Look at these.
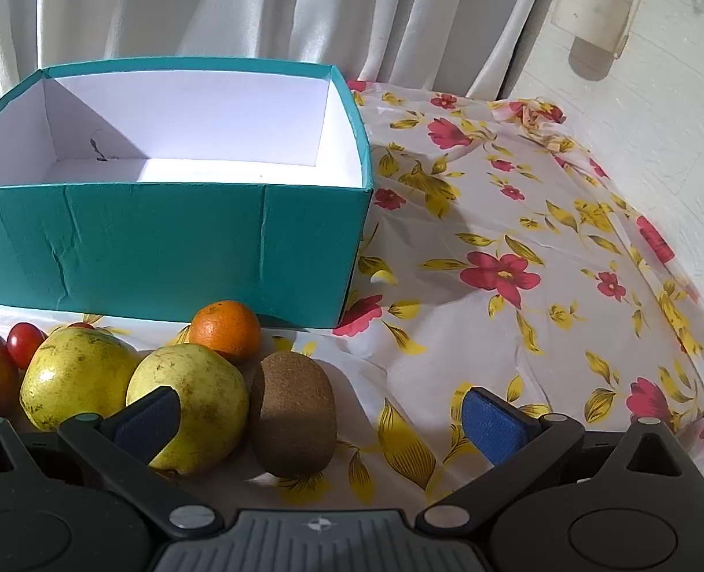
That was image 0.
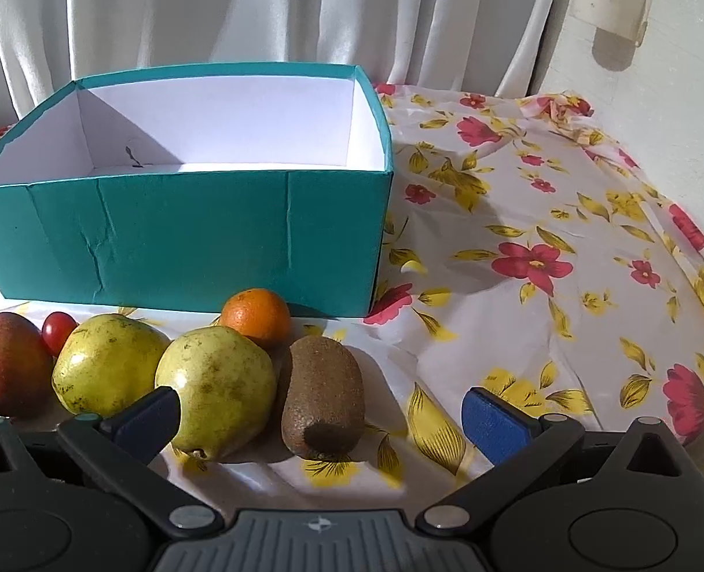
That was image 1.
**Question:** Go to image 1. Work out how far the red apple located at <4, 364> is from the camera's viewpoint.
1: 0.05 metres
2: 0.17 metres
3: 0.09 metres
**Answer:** 2

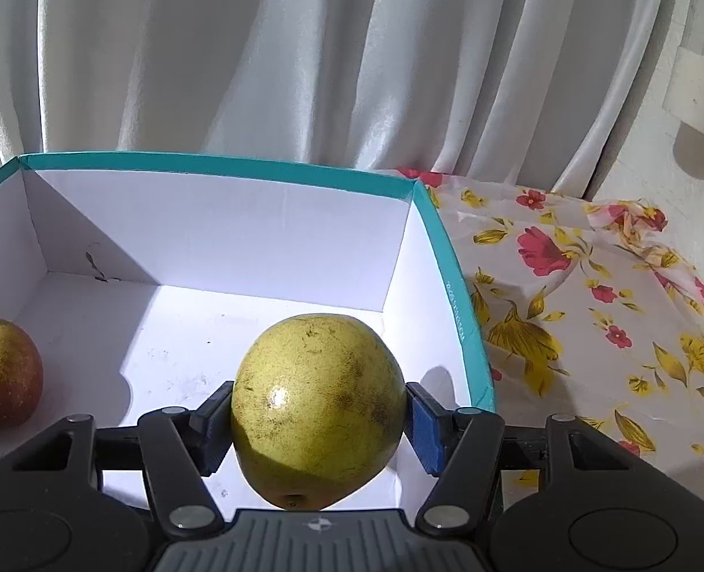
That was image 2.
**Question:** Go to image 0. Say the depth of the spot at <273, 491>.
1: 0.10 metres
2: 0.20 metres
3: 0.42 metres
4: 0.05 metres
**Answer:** 2

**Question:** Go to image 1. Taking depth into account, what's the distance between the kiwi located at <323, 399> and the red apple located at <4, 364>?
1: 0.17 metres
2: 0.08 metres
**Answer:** 1

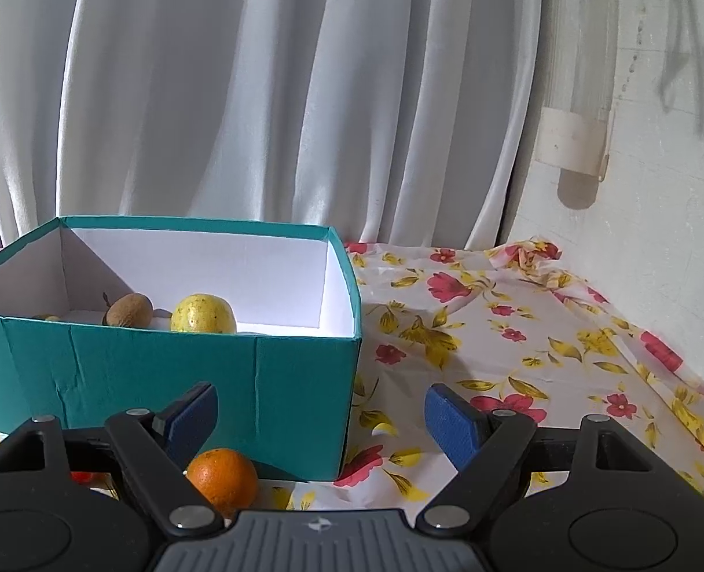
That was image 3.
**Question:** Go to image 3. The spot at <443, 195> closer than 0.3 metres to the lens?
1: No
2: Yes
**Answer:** 1

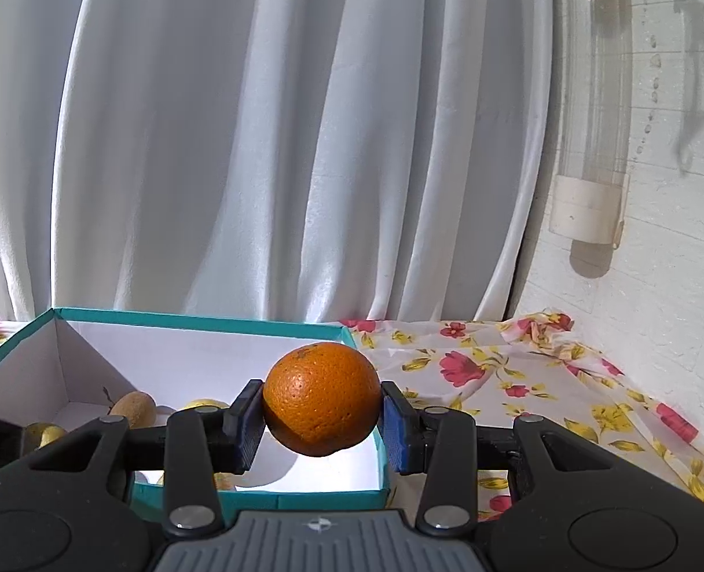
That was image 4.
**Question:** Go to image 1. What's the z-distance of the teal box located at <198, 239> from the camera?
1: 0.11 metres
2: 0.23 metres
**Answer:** 2

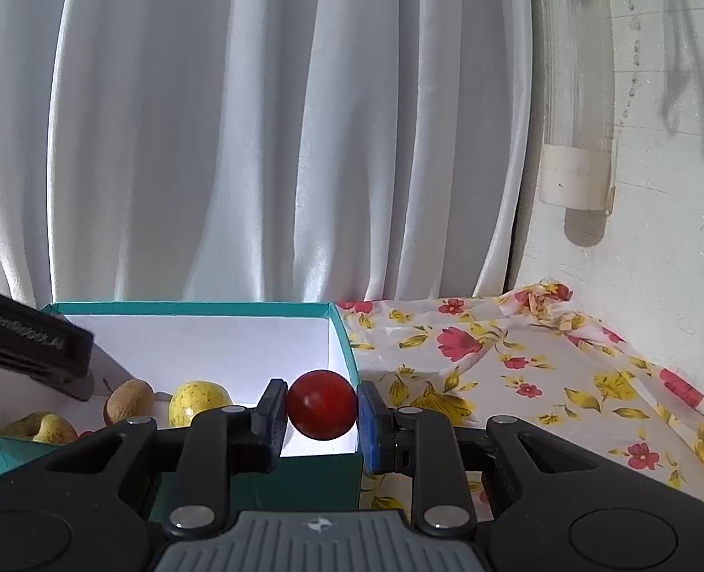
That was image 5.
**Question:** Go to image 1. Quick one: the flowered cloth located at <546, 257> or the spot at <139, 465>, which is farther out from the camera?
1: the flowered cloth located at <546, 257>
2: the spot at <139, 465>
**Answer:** 1

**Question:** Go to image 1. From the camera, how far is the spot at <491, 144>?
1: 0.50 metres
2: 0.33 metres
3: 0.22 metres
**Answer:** 1

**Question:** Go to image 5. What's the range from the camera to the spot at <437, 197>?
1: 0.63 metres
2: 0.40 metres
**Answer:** 1

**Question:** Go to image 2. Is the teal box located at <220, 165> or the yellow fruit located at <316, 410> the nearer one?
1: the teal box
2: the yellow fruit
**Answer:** 2

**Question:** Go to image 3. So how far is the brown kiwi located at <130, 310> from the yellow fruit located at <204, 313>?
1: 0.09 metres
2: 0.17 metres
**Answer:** 1

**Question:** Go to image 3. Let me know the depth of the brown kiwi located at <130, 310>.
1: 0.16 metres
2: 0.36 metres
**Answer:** 2

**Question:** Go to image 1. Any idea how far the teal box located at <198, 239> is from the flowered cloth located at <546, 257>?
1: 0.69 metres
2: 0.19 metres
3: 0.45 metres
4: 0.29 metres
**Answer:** 4

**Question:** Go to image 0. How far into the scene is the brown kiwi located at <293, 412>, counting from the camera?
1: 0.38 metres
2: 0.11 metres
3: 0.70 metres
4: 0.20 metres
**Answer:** 4

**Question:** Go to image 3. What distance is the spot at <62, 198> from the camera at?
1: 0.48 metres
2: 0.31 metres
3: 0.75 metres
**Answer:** 1

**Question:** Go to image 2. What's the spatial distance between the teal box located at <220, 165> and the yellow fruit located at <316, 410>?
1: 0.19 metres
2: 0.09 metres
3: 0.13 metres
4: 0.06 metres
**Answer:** 1

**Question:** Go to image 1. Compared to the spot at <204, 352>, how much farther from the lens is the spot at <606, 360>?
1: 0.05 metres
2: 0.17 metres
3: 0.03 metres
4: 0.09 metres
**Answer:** 4

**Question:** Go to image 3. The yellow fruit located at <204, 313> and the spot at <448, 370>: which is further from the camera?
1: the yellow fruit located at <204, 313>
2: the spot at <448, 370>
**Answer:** 2

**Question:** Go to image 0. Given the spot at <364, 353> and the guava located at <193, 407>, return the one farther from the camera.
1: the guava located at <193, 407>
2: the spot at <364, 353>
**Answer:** 2

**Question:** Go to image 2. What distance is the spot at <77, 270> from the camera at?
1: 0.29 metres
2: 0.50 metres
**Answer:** 1

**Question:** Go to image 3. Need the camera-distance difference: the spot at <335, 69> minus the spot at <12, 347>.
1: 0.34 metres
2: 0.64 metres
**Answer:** 1

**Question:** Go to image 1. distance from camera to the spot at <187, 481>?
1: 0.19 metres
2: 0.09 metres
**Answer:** 1

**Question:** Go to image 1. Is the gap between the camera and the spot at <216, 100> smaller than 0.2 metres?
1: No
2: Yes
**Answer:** 1

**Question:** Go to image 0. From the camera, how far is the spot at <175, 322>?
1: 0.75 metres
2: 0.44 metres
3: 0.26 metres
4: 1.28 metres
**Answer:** 3

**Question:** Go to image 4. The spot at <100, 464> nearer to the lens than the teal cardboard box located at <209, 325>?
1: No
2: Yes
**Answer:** 2

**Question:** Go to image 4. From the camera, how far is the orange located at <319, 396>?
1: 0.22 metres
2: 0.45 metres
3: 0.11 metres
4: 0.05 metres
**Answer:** 3

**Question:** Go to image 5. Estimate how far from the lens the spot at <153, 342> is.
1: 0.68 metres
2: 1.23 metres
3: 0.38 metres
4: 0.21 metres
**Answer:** 3

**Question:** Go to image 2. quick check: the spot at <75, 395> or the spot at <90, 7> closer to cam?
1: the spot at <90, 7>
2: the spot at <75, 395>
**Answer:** 2

